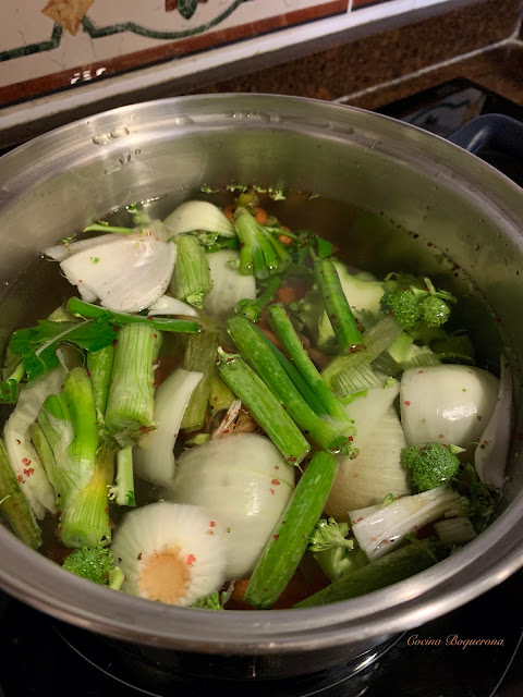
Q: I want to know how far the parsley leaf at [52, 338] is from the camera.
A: 16.6 inches
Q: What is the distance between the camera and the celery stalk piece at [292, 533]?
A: 14.9 inches
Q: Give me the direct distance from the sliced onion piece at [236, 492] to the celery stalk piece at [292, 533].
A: 1.2 inches
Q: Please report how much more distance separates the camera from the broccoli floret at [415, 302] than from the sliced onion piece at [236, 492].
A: 2.8 inches
